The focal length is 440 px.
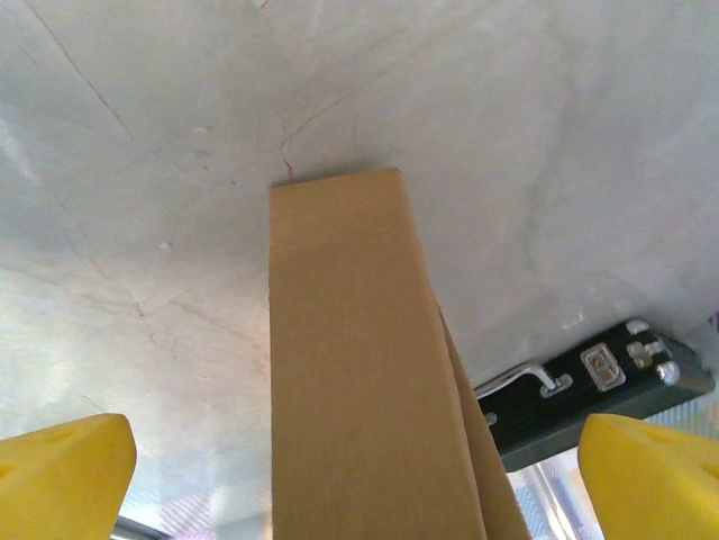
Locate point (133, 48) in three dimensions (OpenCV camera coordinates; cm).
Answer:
(-6.1, -6.2, 12.1)

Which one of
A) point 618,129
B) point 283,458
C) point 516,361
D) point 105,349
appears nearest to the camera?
point 283,458

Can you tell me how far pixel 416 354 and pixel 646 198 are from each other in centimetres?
21.3

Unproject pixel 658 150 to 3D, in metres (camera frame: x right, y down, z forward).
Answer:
(0.156, -0.062, 0.223)

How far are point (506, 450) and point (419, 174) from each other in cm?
39.6

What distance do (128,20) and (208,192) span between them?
0.065 metres

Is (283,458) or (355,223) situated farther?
(355,223)

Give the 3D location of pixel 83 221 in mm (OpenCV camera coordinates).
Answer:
(-101, -19, 164)

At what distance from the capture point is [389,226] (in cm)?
15.3

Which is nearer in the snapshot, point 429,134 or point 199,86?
point 199,86

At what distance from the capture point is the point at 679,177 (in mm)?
247

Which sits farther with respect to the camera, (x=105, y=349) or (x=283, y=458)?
(x=105, y=349)

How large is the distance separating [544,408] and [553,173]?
32.4 centimetres

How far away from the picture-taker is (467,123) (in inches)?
6.89

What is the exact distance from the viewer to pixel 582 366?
0.439m

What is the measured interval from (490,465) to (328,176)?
0.388 ft

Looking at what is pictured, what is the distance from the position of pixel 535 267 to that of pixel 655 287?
171 mm

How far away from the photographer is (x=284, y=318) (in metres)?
0.139

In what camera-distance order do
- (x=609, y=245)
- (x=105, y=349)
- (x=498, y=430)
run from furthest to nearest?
(x=498, y=430) → (x=609, y=245) → (x=105, y=349)

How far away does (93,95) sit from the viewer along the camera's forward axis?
0.129 m

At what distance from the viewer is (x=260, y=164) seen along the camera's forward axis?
6.49 inches

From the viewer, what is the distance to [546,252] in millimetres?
277

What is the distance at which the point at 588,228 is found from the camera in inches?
10.52
